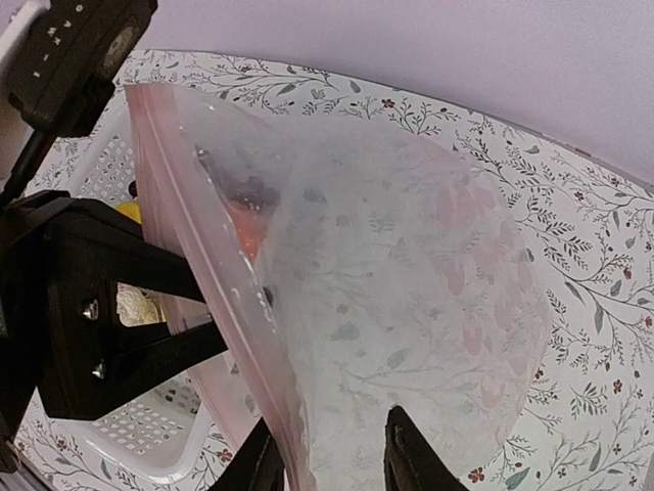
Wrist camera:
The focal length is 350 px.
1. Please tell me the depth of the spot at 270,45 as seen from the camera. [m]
About 0.488 meters.
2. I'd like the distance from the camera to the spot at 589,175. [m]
About 0.402 meters.
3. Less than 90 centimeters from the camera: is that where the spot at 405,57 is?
Yep.
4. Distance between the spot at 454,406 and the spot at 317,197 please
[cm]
About 26.9 centimeters.
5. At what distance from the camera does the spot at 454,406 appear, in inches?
About 12.0 inches.
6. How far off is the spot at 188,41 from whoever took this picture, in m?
About 0.520 meters.
